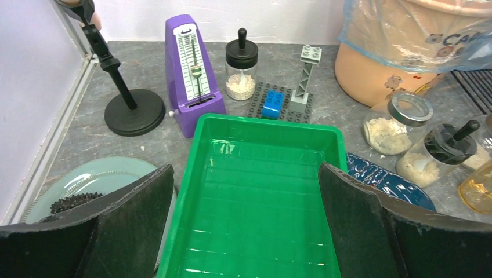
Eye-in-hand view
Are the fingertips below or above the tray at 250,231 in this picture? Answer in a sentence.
The fingertips appear above the tray at 250,231 in the picture.
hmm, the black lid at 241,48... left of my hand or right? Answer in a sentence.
To reach the black lid at 241,48, the hand has to go left.
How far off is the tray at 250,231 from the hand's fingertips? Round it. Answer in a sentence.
The Euclidean distance from the gripper fingertips to the tray at 250,231 is 26 centimetres.
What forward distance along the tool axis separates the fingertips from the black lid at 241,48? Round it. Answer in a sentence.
The along-axis distance from the fingertips to the black lid at 241,48 works out to 34 centimetres.
